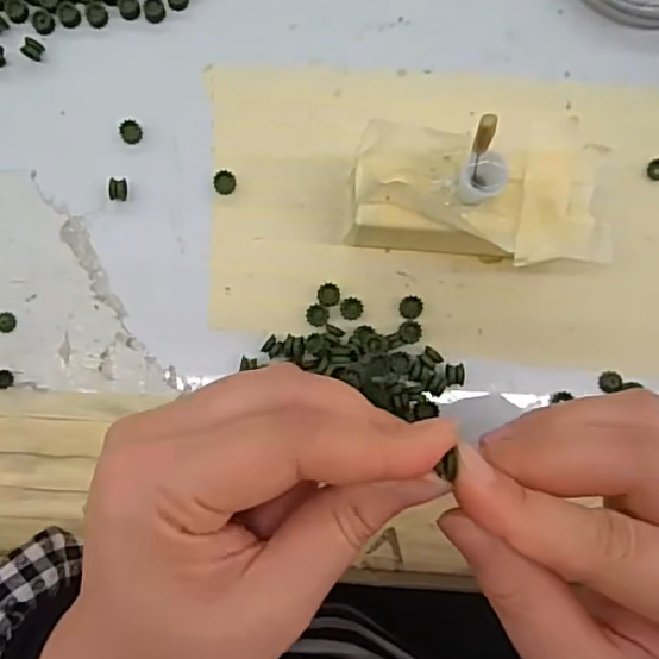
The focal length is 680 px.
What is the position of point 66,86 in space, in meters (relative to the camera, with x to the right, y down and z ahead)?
(-0.109, -0.100, 0.272)

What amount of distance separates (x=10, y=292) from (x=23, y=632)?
0.434ft

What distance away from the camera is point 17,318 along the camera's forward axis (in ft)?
0.856

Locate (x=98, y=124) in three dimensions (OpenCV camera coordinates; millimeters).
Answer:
(-95, -84, 271)

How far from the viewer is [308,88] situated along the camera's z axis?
278mm

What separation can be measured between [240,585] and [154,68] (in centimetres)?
20.8

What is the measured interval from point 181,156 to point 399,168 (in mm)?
90

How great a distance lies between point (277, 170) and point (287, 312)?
5.8 centimetres

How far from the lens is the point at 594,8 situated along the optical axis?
285 mm

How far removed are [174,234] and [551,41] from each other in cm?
16.6

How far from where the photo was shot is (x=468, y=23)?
0.283 m

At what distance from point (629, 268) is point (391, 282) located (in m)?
0.090

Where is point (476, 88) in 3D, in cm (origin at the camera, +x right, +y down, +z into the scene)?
(5.7, -9.5, 28.2)

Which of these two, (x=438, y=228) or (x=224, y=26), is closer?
(x=438, y=228)

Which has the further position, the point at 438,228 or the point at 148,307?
the point at 148,307

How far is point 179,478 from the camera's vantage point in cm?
15.4

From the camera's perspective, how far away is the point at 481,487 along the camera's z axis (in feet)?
0.569

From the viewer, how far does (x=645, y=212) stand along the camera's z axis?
0.914 feet

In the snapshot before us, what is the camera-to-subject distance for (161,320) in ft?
0.870

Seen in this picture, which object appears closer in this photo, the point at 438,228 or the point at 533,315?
the point at 438,228

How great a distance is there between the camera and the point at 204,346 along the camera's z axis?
0.868 ft
